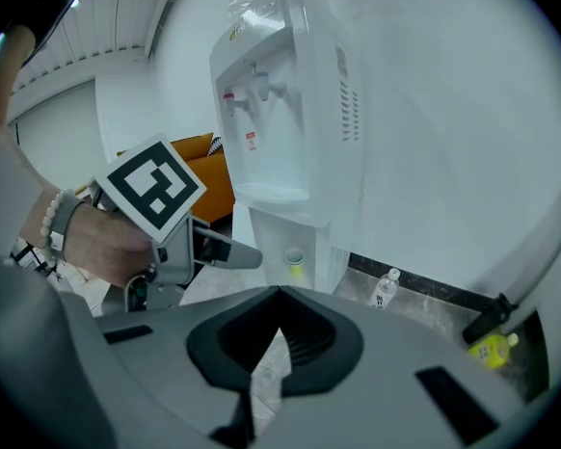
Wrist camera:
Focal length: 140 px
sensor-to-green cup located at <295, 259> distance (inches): 21.4
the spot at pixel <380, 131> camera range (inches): 12.6
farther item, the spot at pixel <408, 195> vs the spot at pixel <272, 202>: spot at pixel <408, 195>
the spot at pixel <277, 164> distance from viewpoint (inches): 11.8
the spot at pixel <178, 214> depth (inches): 4.0
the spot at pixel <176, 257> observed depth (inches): 4.0
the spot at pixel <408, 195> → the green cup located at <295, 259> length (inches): 17.2
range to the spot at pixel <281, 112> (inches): 9.1
